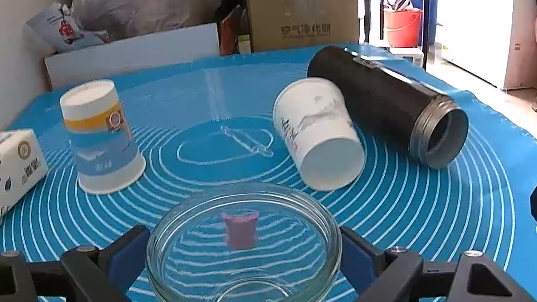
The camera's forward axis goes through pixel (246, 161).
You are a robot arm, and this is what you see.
Prompt: Tell me the x, y and z of the black thermos flask as seen from the camera, in cm, with x forward, y left, z up.
Response: 26.1, -12.7, 3.1

